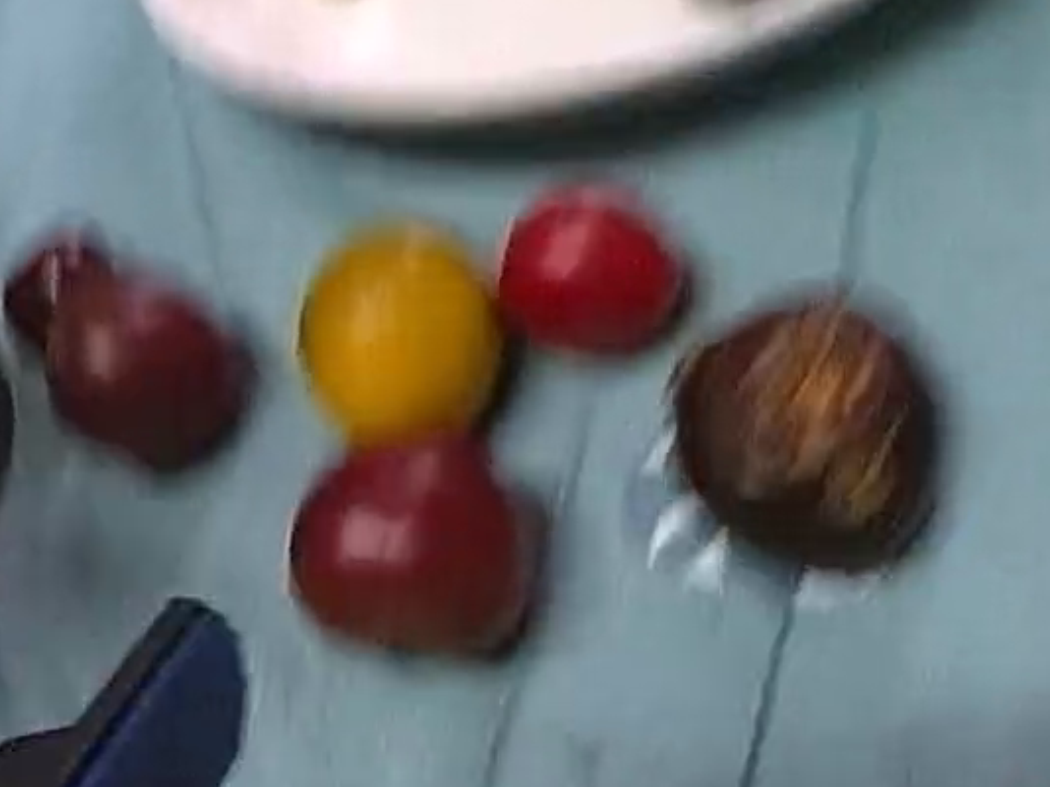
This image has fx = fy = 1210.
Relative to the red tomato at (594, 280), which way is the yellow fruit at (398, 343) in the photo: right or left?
Left

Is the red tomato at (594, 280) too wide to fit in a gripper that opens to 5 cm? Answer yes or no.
No

